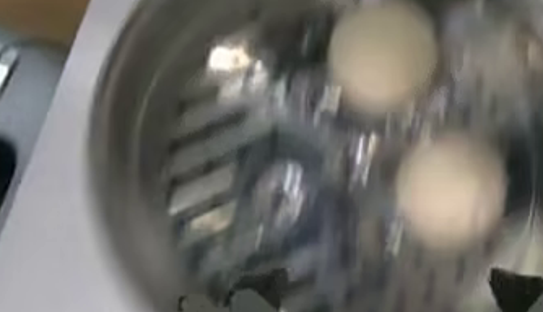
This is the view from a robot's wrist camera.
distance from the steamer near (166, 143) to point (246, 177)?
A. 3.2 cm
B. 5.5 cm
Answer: B.
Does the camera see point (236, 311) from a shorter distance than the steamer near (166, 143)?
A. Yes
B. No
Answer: A.
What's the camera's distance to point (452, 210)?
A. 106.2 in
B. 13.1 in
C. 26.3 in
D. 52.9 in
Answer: B.
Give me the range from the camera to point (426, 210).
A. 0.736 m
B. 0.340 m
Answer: B.
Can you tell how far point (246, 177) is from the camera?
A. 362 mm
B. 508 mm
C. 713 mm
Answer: A.
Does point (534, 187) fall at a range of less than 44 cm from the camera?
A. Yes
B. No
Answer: A.
